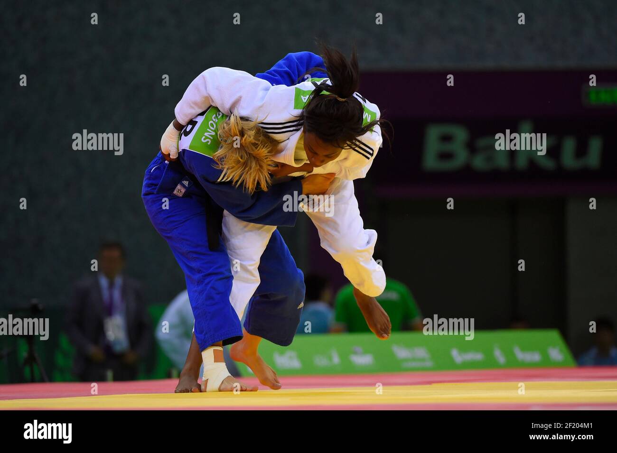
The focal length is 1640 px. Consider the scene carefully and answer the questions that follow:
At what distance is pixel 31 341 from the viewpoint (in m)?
10.1

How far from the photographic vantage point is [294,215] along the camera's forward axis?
255 inches

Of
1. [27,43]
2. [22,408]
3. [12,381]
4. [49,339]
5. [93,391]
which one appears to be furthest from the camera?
[27,43]

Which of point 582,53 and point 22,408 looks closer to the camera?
point 22,408

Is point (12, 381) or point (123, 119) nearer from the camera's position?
point (12, 381)

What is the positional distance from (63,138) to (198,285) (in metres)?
12.8

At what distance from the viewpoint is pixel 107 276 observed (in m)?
13.0

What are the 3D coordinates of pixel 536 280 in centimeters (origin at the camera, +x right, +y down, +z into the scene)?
(274, 65, 1972)

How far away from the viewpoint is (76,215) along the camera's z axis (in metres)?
18.5

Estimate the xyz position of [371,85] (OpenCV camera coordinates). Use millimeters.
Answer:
(691, -1538, 17891)

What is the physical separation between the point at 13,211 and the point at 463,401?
14770mm

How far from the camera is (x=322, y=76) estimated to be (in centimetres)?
670

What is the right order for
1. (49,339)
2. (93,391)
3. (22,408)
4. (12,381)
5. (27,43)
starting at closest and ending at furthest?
1. (22,408)
2. (93,391)
3. (12,381)
4. (49,339)
5. (27,43)

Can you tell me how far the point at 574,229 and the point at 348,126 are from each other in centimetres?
1381

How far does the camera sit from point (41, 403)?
4.22 meters

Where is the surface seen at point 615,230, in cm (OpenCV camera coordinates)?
(358, 4, 1912)

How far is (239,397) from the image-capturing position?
15.5 feet

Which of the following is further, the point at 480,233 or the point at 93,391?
the point at 480,233

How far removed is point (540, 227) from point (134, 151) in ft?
16.3

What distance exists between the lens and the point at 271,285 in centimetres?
677

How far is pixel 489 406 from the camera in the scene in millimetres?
3645

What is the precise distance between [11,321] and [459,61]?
26.8ft

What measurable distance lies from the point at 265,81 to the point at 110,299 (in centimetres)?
708
